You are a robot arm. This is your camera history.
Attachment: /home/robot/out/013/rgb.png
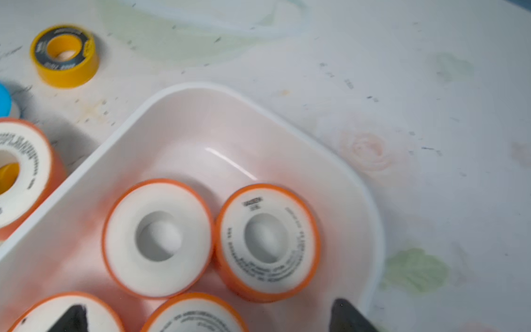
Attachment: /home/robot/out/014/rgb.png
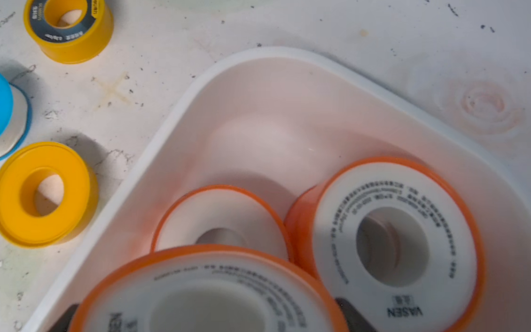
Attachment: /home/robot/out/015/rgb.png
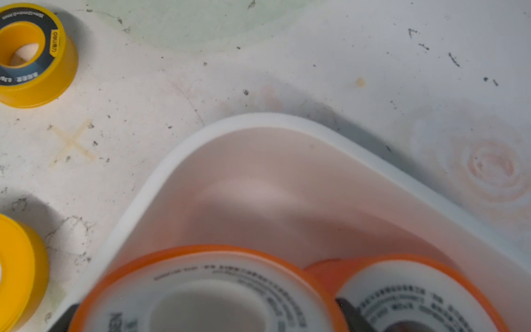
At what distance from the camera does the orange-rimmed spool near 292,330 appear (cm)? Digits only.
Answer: 7.4
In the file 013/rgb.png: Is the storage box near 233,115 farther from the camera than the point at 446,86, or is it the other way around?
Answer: point at 446,86
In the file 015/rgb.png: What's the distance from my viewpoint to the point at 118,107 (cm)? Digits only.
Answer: 17.4
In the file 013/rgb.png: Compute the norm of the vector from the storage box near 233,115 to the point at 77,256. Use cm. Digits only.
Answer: 14.3
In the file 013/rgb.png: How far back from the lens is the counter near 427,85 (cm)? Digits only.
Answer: 35.8
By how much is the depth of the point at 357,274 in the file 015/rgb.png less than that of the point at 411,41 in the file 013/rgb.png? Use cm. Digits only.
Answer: 25.4
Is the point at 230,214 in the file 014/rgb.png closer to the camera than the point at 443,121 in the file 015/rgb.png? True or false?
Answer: true
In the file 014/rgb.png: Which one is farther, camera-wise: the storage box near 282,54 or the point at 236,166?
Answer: point at 236,166
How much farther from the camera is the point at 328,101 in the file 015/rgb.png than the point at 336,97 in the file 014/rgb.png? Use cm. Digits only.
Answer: 3.9
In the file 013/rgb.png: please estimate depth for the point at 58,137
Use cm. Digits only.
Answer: 23.0
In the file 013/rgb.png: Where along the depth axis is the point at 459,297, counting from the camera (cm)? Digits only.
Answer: 27.4
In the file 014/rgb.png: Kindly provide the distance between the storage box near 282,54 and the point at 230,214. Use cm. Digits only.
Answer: 7.9
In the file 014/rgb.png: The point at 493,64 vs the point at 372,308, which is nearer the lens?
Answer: point at 372,308
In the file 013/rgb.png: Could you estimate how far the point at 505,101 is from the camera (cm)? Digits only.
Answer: 37.6
